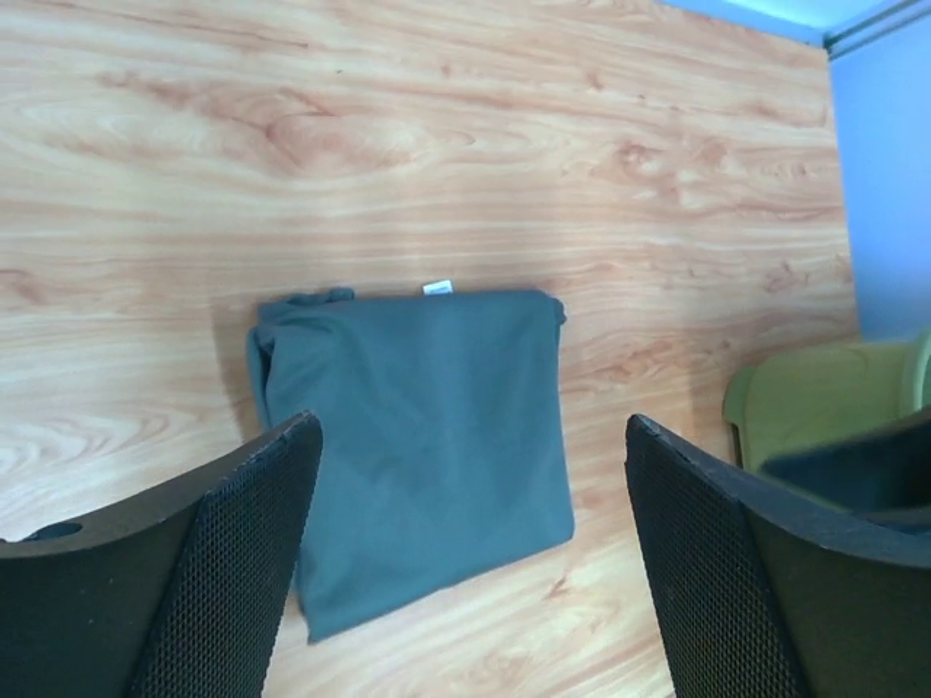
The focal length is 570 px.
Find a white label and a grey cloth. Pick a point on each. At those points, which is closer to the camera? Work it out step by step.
White label: at (441, 287), depth ≈ 40.3 cm
Grey cloth: at (431, 391), depth ≈ 36.1 cm
Depths: 36.1 < 40.3
Answer: grey cloth
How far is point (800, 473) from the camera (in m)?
0.313
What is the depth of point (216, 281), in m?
0.329
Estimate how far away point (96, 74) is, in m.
0.302
